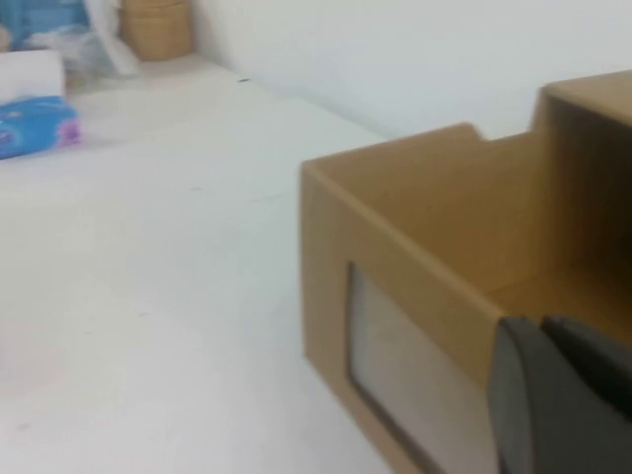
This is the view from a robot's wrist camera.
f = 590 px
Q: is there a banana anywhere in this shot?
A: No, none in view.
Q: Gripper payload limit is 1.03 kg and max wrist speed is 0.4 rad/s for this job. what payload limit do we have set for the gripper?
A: The gripper payload limit is 1.03 kg.
Q: Ranking pixel [347, 114] and pixel [181, 50] by distance from the camera, which comes out farther?
A: Pixel [181, 50].
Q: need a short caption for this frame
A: Open cardboard box on a white surface
Q: Find the distance between pixel [129, 279] and the camera.
A: 61.4 centimetres.
Q: What's the extra depth of pixel [329, 74] beyond pixel [312, 419]?
A: 56.7 centimetres.
Q: From where this photo was taken, how far away is the point @ [156, 28]?
A: 128.6 centimetres.
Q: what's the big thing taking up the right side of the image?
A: An open cardboard box
